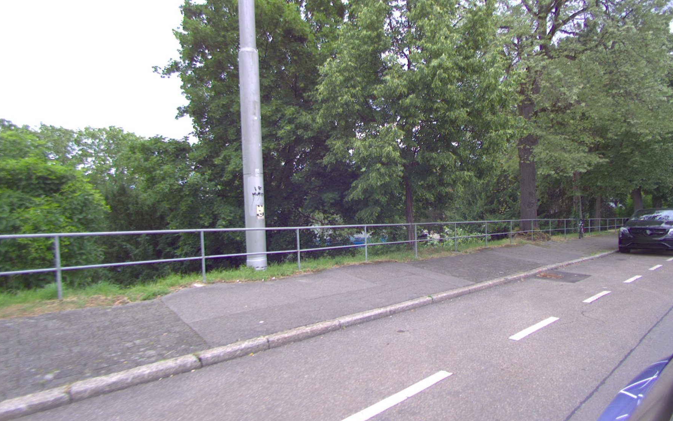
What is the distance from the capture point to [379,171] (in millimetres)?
9244

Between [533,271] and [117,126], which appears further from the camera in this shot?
[117,126]

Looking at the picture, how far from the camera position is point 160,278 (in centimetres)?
1468

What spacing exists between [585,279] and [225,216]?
971 cm

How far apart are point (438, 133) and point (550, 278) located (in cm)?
477

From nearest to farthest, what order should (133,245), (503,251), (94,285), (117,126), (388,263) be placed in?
(388,263) → (503,251) → (94,285) → (133,245) → (117,126)

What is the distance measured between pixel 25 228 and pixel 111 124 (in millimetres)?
43026

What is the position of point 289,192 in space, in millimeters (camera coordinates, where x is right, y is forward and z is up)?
(-1650, 13062, 604)

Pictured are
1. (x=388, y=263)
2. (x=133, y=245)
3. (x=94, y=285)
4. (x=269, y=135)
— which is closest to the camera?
(x=388, y=263)

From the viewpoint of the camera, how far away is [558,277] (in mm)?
8814

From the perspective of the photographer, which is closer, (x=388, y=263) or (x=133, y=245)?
(x=388, y=263)

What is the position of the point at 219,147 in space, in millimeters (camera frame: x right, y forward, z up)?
(-4395, 13946, 2250)

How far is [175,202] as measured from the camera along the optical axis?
13301 mm

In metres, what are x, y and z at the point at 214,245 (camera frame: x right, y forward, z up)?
(-4.40, 13.45, -1.21)

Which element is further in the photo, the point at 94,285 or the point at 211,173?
the point at 94,285

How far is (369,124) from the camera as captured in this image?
403 inches

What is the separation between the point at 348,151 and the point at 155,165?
24.2 feet

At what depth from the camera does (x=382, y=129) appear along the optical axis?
9092 millimetres

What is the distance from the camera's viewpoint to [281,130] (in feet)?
33.6

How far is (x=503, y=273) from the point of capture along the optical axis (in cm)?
880

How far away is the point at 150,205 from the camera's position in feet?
50.3

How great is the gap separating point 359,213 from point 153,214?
10812 millimetres

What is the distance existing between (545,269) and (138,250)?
535 inches
